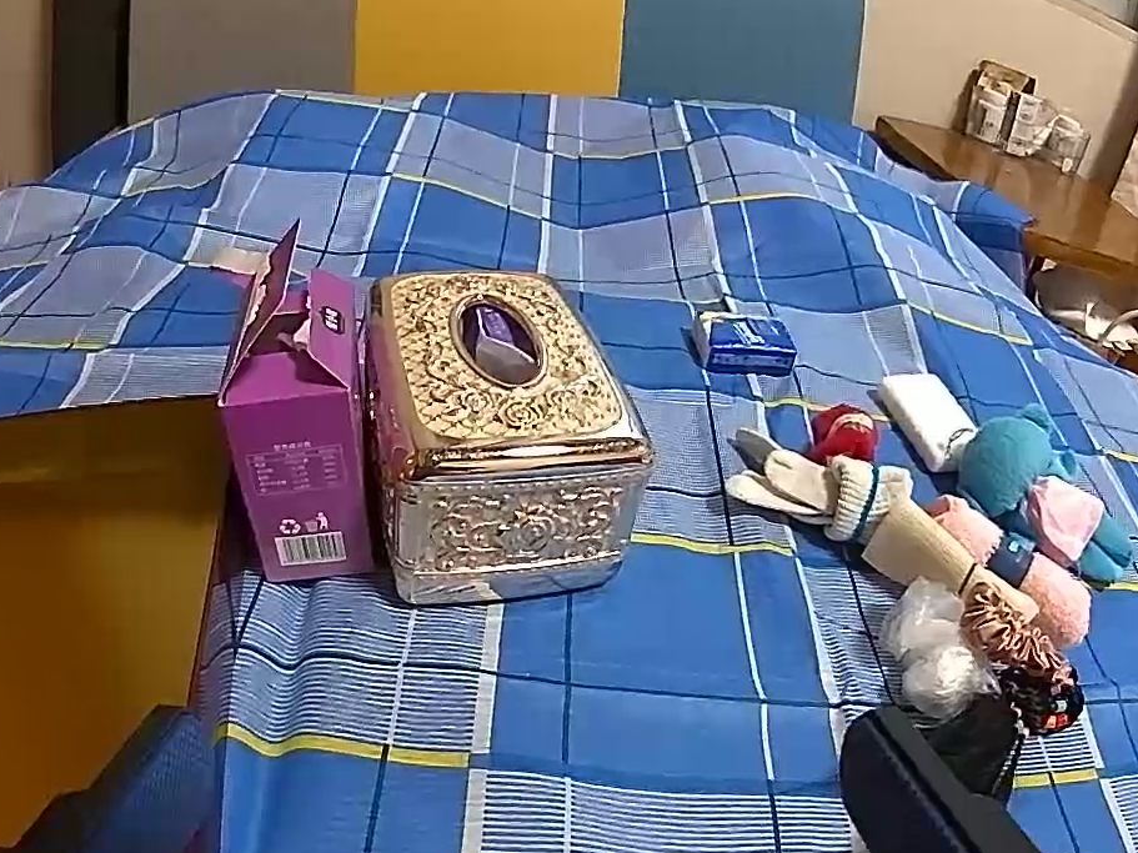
> To bring the striped knit glove horizontally closer to the teal plush toy, is moving it rightward in the image the wrong way?
No.
> If a robot misplaced the small blue packet at (745, 342) onto the teal plush toy's location, which direction in the image fixes it, right or left?
Left.
> Would taping a card over the right half of the image leave the folded white cloth at (923, 405) mostly uncovered?
No.
> After a pan to centre the striped knit glove that goes twice as far as needed, on which side of centre does the striped knit glove end up, right or left?
Left.
